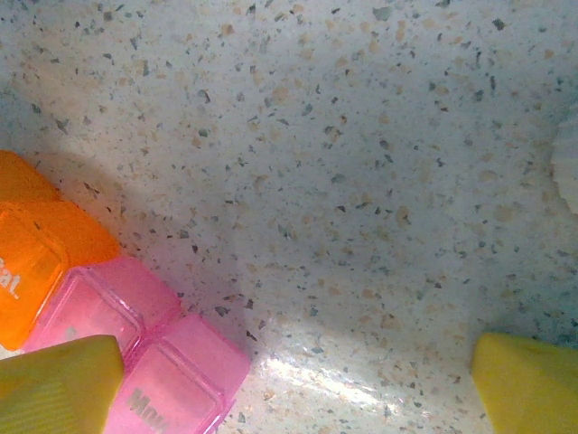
- lens-to-spot at 30,324 distance (centimetres): 10.3
- 3D distance between the spot at 163,167 and the spot at 107,294 (centimetres): 4.1
- depth of the spot at 72,355 (centimetres): 7.7
